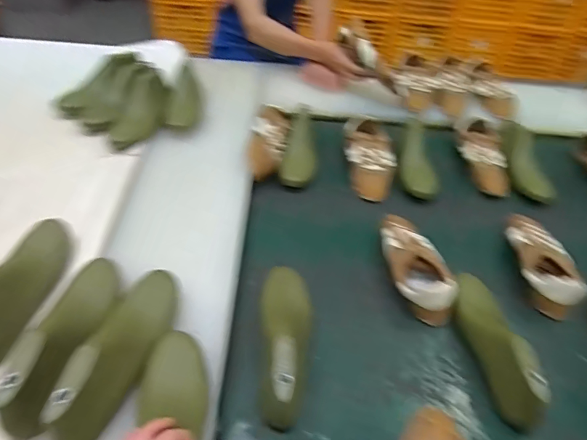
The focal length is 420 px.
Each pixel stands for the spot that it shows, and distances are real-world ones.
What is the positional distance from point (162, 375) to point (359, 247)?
45.4 cm

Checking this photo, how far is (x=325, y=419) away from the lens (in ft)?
1.993

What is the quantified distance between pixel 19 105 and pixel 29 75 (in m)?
0.086

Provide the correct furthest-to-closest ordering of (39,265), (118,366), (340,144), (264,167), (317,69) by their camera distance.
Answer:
1. (317,69)
2. (340,144)
3. (264,167)
4. (39,265)
5. (118,366)

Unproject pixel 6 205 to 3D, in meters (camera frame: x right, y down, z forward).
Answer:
(-0.562, -0.029, 0.825)

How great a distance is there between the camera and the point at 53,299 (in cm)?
62.8

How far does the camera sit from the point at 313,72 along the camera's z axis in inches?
48.68

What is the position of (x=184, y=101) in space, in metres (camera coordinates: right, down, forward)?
(-0.269, -0.292, 1.038)

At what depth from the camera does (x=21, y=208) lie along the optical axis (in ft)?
2.732

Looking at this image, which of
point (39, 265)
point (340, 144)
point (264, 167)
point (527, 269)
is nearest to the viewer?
point (39, 265)

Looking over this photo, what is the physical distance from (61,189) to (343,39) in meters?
0.793

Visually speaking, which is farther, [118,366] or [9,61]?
[9,61]

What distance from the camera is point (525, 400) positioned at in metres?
0.571

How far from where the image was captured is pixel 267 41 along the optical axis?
1.289 metres

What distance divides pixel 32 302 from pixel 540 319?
2.777 feet

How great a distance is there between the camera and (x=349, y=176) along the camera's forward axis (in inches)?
39.05

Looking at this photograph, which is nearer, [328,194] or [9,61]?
[328,194]

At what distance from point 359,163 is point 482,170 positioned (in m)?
0.293

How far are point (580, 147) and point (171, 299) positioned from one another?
1.099 metres

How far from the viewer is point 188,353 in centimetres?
56.0

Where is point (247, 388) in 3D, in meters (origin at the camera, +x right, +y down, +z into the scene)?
(-0.069, 0.252, 0.628)

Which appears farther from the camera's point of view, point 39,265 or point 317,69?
point 317,69

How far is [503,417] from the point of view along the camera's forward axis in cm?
61.4
